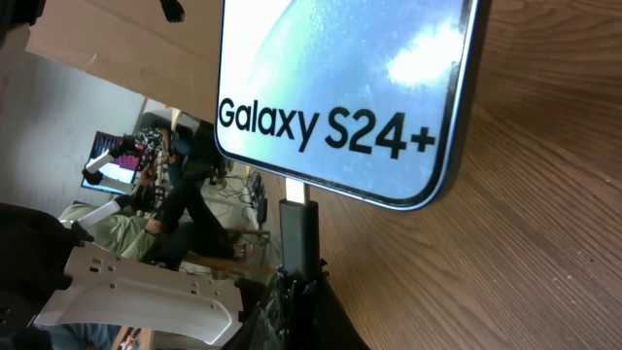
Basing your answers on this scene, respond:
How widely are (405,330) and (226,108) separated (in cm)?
37.9

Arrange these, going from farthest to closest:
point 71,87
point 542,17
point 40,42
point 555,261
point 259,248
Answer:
1. point 71,87
2. point 259,248
3. point 40,42
4. point 542,17
5. point 555,261

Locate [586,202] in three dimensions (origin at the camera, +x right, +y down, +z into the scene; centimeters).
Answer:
(24.2, 2.6, 27.2)

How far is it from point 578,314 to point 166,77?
803 mm

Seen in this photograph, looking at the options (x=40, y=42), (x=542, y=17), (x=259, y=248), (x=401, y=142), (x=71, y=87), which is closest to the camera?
(x=401, y=142)

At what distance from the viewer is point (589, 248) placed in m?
0.26

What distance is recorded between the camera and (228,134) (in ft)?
0.31

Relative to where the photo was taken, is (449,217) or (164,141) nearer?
(449,217)

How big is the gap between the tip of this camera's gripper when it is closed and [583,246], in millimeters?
291

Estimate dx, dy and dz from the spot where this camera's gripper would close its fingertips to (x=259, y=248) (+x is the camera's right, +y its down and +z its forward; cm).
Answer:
(-30.4, 42.9, 185.3)

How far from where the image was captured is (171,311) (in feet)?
1.13

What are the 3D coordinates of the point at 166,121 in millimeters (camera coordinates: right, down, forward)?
(-1478, -545, 3282)

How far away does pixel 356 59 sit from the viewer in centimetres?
6.7

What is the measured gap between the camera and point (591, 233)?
26.4 cm

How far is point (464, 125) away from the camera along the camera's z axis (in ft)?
0.19

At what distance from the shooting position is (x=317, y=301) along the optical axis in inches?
2.83

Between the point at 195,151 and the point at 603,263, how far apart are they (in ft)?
10.52

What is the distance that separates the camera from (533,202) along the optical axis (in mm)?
305

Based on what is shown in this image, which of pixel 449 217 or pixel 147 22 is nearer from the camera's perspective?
pixel 449 217

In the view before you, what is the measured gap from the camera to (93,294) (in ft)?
0.97

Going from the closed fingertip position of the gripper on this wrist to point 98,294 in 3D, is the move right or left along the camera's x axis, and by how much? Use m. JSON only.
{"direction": "left", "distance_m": 0.199}

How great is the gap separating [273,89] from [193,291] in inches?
13.58

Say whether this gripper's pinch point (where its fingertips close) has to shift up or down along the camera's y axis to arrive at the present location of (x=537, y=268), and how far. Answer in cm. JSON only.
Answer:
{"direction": "down", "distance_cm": 5.3}

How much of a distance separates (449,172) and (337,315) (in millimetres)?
37

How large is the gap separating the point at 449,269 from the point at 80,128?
3.66 m

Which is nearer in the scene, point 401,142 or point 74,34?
point 401,142

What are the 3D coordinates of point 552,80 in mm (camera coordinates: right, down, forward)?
(253, -96, 323)
